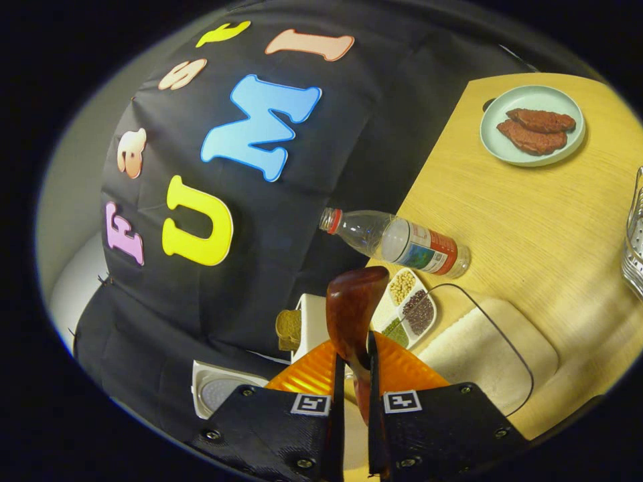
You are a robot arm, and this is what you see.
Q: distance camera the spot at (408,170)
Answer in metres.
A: It's about 0.616m away.
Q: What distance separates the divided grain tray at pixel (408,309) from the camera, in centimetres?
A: 36.2cm.
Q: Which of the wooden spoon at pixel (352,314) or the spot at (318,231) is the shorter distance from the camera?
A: The wooden spoon at pixel (352,314), it seems.
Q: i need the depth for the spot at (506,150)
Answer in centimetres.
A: 21.2cm.
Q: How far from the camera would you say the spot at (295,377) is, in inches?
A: Roughly 3.5in.
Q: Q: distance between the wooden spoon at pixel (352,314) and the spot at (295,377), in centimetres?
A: Just about 5.0cm.
